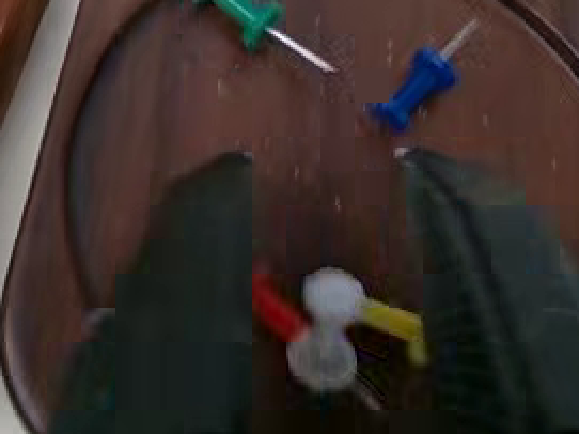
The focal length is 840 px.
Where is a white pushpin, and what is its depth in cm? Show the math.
Pixel: (321, 358)
Endpoints: (318, 390), (332, 268)
Apparent size = sqrt((332 - 318)**2 + (390 - 268)**2) = 123 px
Real size ~ 1.6 cm
Distance from the camera = focal length * real size / apparent size = 840 * 1.6 / 123 = 10.9 cm
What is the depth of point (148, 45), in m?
0.12
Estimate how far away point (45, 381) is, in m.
0.10
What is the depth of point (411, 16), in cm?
13.4
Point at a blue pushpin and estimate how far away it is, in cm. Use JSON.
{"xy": [430, 71], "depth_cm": 12.7}
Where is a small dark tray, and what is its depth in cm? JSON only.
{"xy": [554, 103], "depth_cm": 13.1}
